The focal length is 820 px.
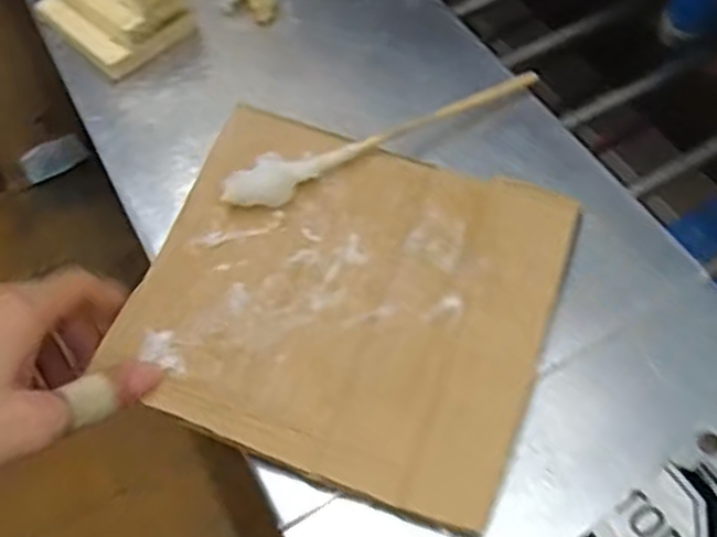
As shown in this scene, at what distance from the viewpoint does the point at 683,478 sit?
0.360m

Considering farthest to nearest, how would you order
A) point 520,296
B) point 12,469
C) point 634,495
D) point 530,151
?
point 12,469, point 530,151, point 520,296, point 634,495

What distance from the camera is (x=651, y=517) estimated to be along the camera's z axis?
35.0 centimetres

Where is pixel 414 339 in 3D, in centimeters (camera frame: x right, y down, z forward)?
(2.6, 3.3, 39.5)

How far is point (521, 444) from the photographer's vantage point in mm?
376

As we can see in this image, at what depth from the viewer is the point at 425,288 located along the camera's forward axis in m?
0.407

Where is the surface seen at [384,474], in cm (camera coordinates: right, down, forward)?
(1.1, 8.8, 36.2)

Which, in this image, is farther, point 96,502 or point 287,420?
point 96,502

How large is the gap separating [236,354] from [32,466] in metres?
0.867

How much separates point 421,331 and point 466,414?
4.5 cm

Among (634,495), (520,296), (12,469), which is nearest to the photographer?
(634,495)

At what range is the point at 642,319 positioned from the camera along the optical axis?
0.401 meters

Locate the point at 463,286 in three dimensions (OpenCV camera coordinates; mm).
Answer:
(52, 8, 404)

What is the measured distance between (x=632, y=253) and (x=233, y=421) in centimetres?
21.5

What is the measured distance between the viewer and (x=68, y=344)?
38.9 cm

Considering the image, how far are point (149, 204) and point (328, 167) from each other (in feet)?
0.363

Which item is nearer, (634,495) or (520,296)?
(634,495)

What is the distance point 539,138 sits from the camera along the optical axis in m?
0.469

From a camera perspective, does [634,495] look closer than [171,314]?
Yes

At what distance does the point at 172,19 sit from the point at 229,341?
23.0 centimetres

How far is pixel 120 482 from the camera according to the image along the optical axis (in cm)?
116.8

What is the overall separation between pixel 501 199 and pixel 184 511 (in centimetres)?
88.1

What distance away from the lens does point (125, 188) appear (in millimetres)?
472
